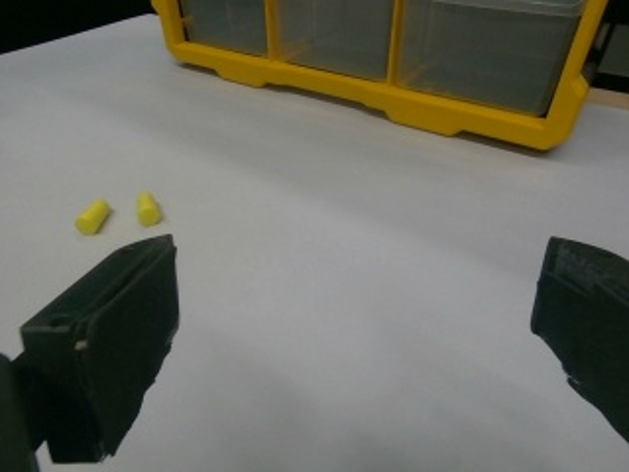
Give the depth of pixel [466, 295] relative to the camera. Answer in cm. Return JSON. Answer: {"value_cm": 21.1}
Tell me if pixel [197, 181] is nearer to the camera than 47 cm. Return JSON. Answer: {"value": true}
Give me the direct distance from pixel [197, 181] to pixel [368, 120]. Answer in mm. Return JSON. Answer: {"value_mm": 153}
